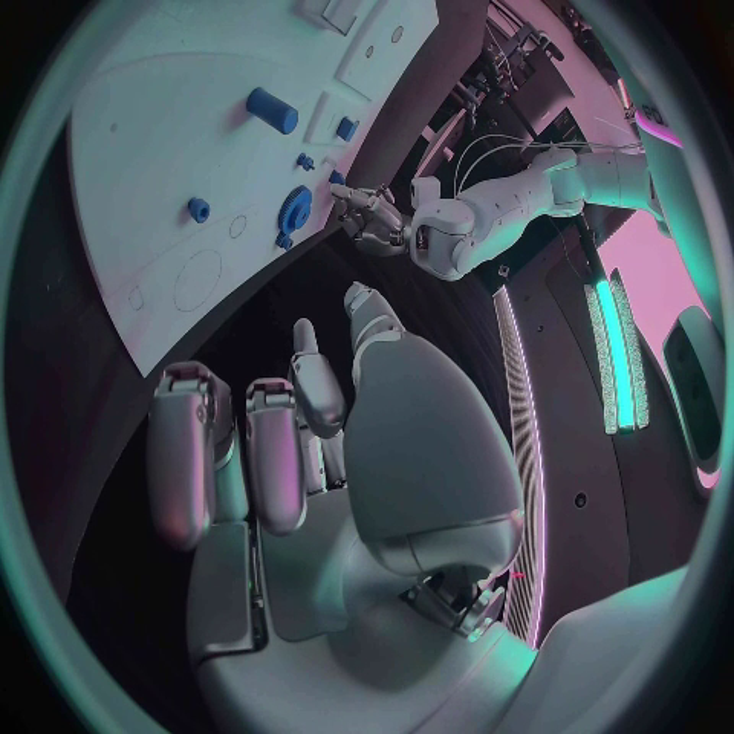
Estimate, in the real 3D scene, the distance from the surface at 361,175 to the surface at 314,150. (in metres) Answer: approximately 0.231 m
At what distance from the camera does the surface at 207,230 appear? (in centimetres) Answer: approximately 14.1 cm
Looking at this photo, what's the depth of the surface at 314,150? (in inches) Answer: approximately 7.9 in
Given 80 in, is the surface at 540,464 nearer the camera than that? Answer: yes
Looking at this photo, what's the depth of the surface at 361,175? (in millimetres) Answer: approximately 385 mm
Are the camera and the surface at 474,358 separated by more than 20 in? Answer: yes
